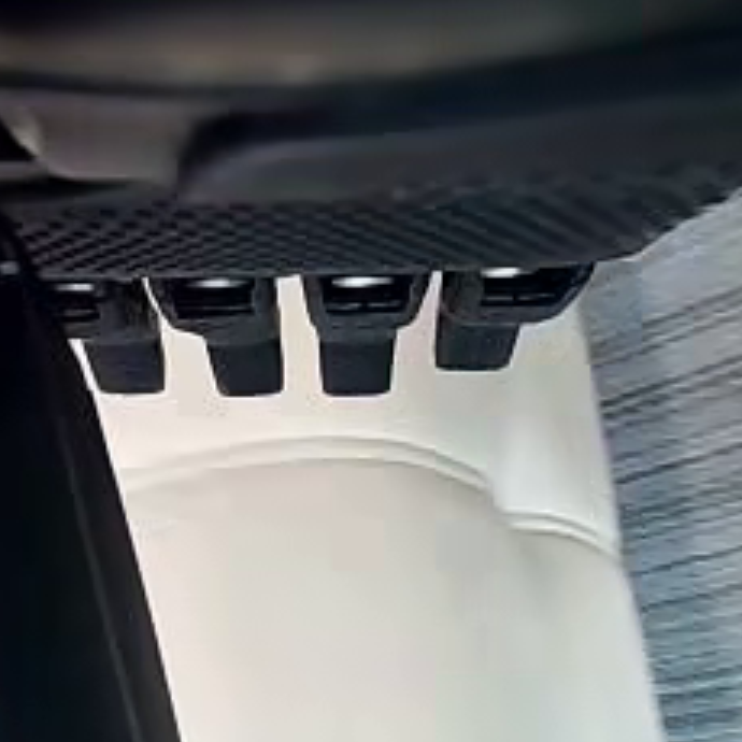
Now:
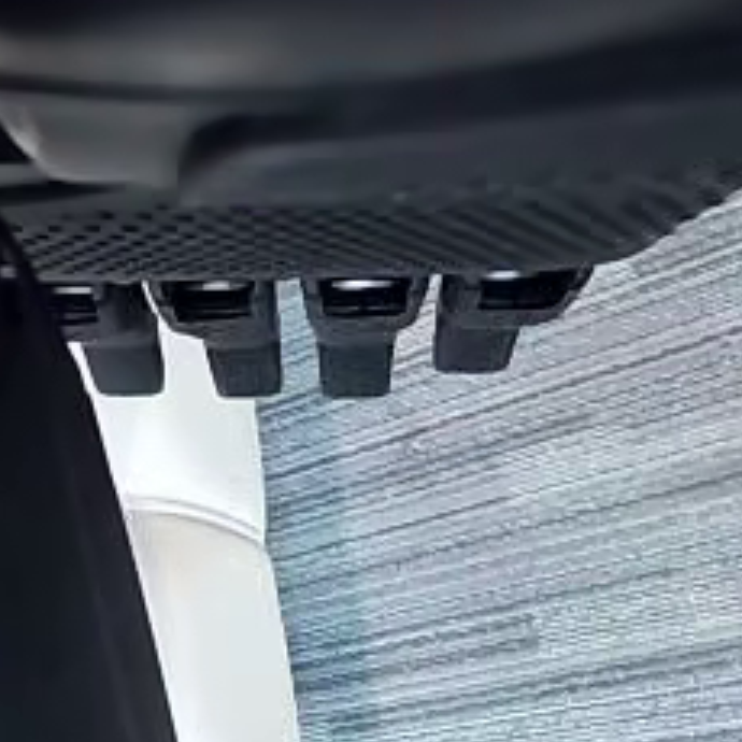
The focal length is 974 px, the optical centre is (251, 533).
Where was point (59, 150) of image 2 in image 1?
on the gripper
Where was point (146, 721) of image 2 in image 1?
on the gripper
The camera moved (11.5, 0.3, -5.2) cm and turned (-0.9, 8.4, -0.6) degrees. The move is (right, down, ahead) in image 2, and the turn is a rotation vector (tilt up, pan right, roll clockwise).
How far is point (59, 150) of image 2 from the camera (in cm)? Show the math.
In image 1: it moves with the camera, so can't triangulate
Estimated depth ≈ 5.3 cm
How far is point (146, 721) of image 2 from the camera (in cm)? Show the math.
In image 1: it moves with the camera, so can't triangulate
Estimated depth ≈ 6.8 cm
